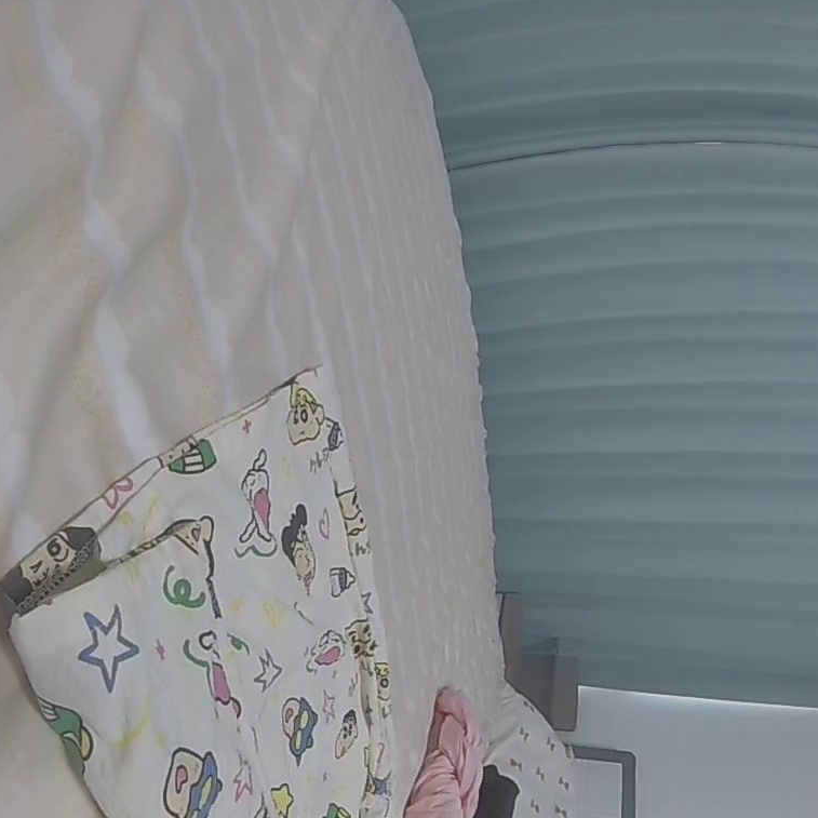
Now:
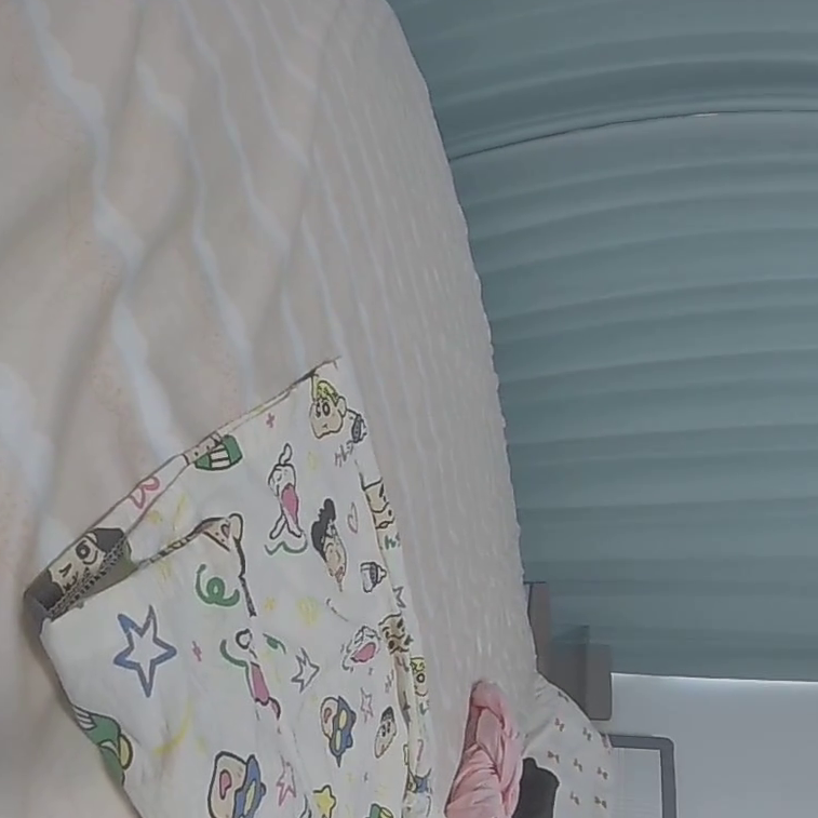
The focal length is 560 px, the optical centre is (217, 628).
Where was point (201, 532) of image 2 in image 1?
[171, 534]
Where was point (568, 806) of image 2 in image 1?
[528, 814]
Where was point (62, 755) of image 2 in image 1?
[25, 744]
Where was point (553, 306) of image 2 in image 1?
[542, 322]
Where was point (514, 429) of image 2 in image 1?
[496, 440]
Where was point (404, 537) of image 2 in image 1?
[376, 544]
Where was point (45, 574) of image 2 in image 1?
[16, 569]
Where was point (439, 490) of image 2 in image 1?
[414, 498]
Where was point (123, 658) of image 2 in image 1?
[88, 654]
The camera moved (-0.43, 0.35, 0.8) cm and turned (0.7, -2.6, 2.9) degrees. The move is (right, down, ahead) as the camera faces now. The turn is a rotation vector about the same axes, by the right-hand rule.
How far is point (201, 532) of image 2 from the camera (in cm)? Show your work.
In image 1: (171, 534)
Lens distortion: small
Corrected for the turn = (171, 534) rotated by (-0.7, 2.6, -2.9) degrees = (192, 543)
Shift in y = 543 − 532 = 11 px
Pixels from centre = 543 − 628 = -85 px
Depth = (focal length × move down − pixels from centre × move ahead) / shift = (560 × 0.35 − (-85) × 0.8) / 11 = (196 − (-68)) / 11 = 264 / 11 = 24.0 cm
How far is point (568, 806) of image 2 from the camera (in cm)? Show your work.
In image 1: (528, 814)
Lens distortion: too large to triangulate
Depth ≈ 123.3 cm
